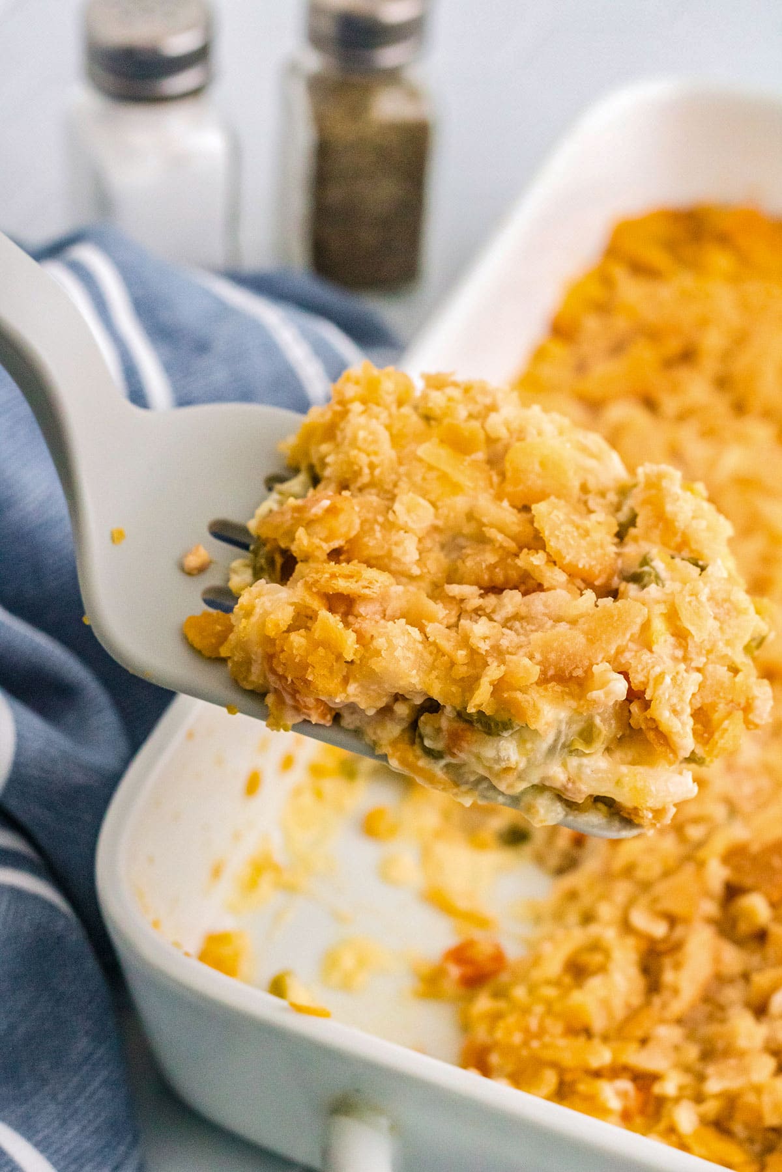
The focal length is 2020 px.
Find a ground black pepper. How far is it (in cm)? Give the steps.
Pixel: (367, 178)
Endpoints: (367, 286), (369, 75)
Size in the image = √((369 − 367)² + (286 − 75)²) = 211 px
Real size ≈ 6.3 cm
Depth = focal length × real size / size in the image = 2020 × 6.3 / 211 = 60.3 cm
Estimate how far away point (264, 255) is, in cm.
64.6
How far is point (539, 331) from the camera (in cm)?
58.5
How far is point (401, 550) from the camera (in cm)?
39.6
